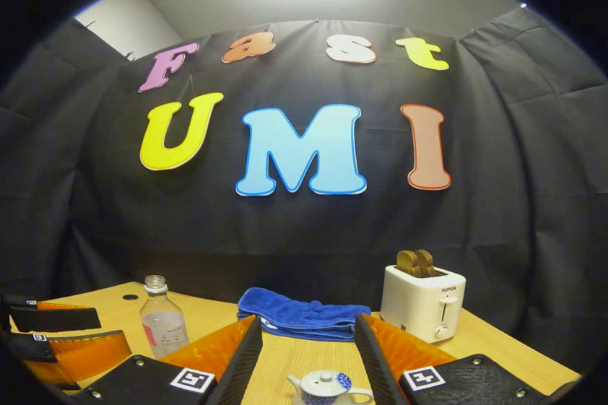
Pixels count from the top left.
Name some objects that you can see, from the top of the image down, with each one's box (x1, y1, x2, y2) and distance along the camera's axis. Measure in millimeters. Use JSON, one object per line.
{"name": "yellow letter U", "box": [139, 92, 224, 170], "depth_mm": 612}
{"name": "blue letter M", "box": [236, 105, 366, 196], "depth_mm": 618}
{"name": "white toaster", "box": [380, 265, 466, 343], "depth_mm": 360}
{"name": "clear plastic bottle", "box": [139, 275, 189, 360], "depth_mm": 205}
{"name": "blue towel", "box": [238, 287, 370, 341], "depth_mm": 533}

